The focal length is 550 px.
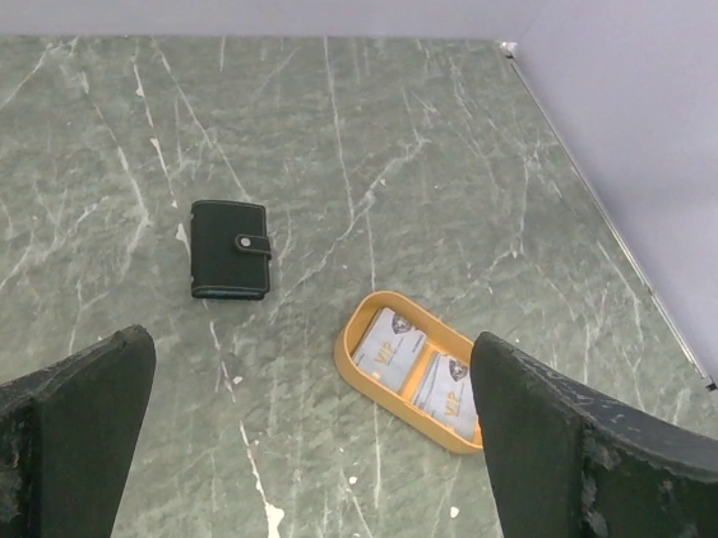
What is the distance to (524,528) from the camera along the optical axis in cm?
10.8

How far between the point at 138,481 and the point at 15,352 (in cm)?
15.2

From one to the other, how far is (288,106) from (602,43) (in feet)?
1.62

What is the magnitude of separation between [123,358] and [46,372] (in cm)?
1.9

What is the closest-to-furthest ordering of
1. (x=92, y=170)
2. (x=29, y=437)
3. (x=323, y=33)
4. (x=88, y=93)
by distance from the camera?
(x=29, y=437), (x=92, y=170), (x=88, y=93), (x=323, y=33)

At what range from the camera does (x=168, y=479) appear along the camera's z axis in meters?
0.45

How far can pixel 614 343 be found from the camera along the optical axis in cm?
71.4

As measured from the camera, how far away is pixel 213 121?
25.40 inches

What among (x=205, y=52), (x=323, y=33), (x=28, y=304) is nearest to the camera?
(x=28, y=304)

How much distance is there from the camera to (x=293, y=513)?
0.48m

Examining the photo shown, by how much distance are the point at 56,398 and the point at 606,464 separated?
0.09 m

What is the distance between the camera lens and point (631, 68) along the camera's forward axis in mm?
811

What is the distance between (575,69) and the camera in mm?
890

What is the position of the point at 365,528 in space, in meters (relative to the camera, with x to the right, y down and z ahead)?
(0.005, 0.235, 0.495)

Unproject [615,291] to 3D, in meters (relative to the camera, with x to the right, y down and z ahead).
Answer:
(0.347, 0.030, 0.762)

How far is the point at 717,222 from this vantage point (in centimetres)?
75.2

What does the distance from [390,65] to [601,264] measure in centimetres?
41.3

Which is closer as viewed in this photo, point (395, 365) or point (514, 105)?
point (395, 365)

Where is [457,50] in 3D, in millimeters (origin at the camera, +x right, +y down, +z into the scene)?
(156, -351, 892)

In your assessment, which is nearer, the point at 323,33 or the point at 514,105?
the point at 323,33

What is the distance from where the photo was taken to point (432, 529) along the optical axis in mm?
516

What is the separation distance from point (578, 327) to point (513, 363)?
25.10 inches

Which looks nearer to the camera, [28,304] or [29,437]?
[29,437]
